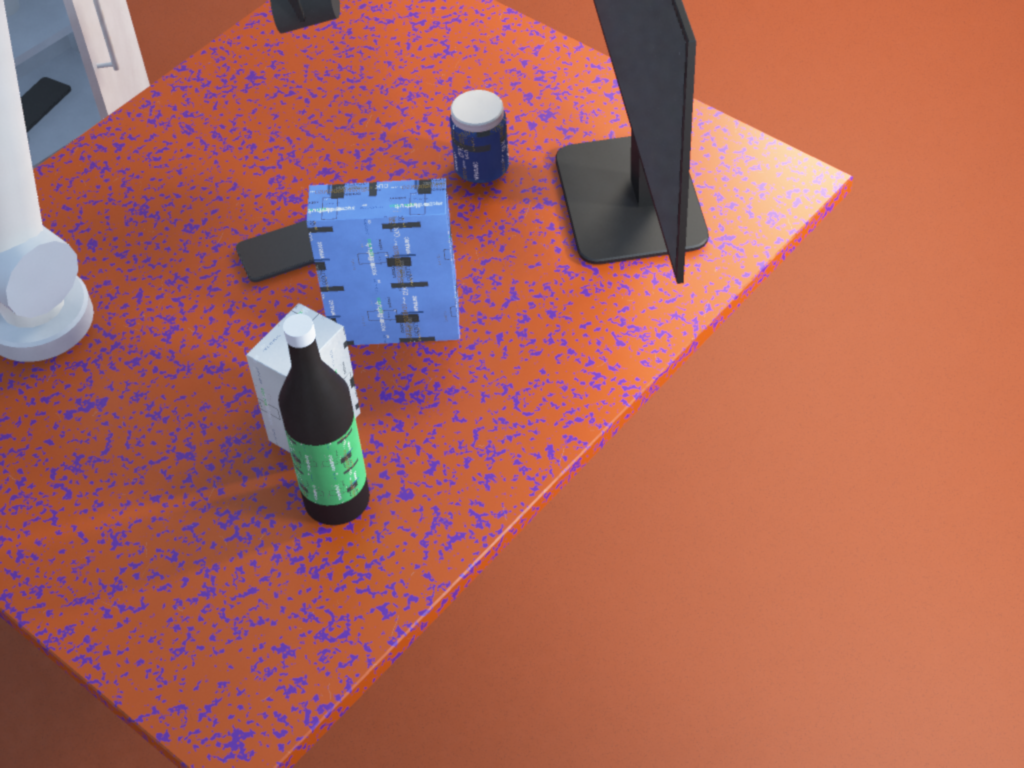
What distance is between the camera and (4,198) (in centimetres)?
186.8

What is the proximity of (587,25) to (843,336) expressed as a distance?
952 mm

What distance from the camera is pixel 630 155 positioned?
2.195 meters

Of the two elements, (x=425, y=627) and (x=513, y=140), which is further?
(x=513, y=140)

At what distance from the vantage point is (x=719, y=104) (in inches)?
126.07

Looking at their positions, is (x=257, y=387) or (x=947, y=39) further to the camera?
(x=947, y=39)

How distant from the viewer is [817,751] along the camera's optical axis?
2337 mm

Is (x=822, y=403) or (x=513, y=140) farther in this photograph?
(x=822, y=403)

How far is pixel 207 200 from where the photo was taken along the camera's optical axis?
2.192 metres

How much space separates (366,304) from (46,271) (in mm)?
381

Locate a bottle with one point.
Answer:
(321, 431)

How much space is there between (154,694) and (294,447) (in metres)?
0.297

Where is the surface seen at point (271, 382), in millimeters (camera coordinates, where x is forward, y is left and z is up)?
(1820, 267, 2)

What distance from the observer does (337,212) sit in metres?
1.857

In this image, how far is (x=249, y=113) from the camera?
229.8 centimetres

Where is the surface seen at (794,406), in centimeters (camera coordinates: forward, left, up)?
(272.8, -46.9, -3.7)

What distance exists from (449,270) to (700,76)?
4.881ft

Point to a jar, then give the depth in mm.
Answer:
(479, 136), 2117 mm

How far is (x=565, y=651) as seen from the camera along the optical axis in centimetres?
245.7
